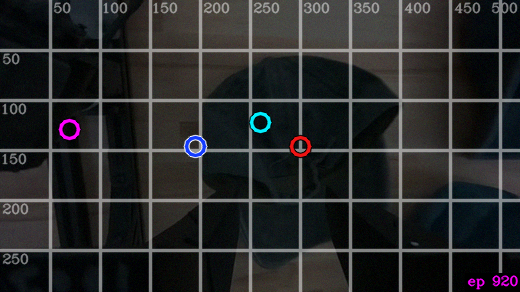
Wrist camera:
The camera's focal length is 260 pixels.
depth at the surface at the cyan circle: 27 cm.
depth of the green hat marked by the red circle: 28 cm.
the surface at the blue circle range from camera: 29 cm.
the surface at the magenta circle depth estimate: 25 cm.
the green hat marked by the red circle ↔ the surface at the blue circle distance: 11 cm.
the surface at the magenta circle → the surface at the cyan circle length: 19 cm.
